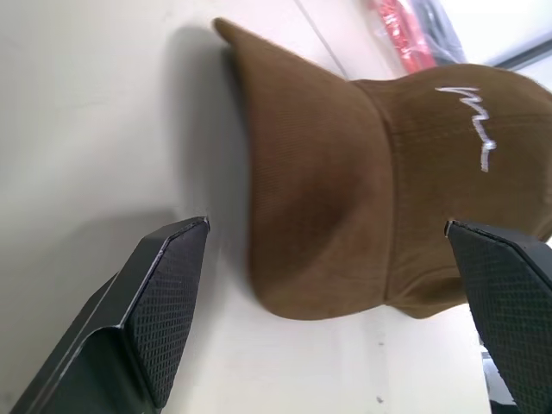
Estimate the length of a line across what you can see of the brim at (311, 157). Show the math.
Real size: about 11.2 cm
Edge pixels: (297, 56), (335, 316)
Size in pixels = sqrt((335 - 297)^2 + (316 - 56)^2) = 263 px
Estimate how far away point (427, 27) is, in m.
0.416
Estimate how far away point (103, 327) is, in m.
0.055
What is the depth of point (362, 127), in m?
0.147
